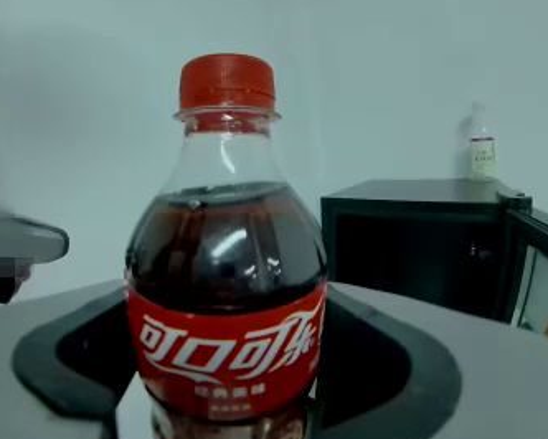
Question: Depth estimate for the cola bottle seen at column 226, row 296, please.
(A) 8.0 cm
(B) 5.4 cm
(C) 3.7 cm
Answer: B

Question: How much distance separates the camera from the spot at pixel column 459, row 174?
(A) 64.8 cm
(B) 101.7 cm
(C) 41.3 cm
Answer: A

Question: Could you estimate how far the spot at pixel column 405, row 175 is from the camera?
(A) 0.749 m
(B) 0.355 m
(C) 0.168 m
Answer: A

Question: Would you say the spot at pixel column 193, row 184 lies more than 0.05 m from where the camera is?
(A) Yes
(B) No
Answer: A

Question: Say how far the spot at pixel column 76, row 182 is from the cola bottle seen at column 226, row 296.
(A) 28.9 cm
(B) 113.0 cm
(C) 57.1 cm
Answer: C

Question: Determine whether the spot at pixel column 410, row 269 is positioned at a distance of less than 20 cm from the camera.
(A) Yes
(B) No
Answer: B

